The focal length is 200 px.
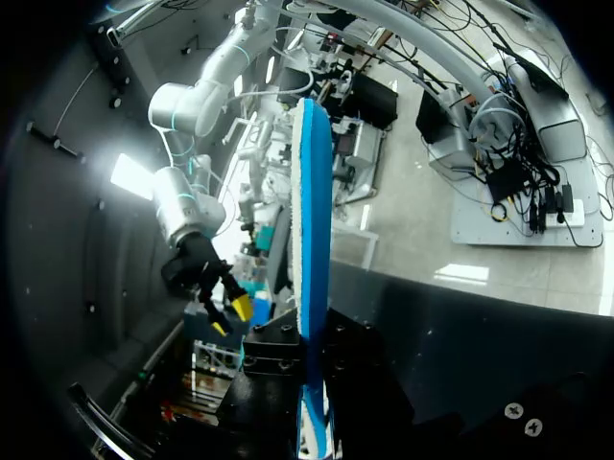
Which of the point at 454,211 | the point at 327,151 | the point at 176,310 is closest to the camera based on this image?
the point at 327,151

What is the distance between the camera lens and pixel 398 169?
1.51m

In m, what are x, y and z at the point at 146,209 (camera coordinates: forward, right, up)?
(2.874, -3.173, 0.504)

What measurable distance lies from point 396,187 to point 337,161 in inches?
38.51

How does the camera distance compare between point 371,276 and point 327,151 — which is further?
point 371,276

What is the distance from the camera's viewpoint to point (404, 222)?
1.32 m

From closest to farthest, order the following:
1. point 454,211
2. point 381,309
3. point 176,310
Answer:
point 381,309 → point 454,211 → point 176,310

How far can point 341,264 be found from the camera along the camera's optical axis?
1.423 ft

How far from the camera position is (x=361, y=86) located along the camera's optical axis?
155.3 centimetres

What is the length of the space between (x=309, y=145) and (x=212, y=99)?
1.540 feet

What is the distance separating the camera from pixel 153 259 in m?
3.39

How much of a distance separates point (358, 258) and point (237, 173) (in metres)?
4.07

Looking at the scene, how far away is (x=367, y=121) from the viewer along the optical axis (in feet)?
5.99

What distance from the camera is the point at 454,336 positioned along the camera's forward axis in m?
0.14

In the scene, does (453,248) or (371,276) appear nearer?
(371,276)

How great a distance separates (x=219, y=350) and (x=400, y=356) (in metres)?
4.24

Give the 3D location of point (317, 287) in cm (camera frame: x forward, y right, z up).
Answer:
(7.8, 0.2, -2.0)

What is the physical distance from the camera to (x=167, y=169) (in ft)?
1.16

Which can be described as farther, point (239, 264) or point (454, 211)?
point (239, 264)

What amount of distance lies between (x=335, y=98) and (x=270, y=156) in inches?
81.94

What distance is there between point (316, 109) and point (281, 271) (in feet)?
4.52

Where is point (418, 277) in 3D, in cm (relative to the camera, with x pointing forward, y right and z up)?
(106.2, 62.1, -24.5)

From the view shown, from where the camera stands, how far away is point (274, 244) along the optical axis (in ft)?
6.72
